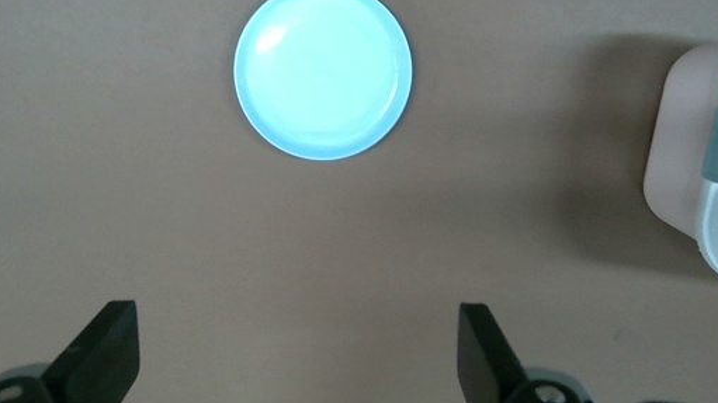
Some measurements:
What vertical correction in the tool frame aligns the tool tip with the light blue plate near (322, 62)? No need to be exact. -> Up by 10 centimetres
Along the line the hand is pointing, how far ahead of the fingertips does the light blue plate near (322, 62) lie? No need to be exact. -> Roughly 43 centimetres
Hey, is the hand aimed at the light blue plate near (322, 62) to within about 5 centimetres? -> Nope
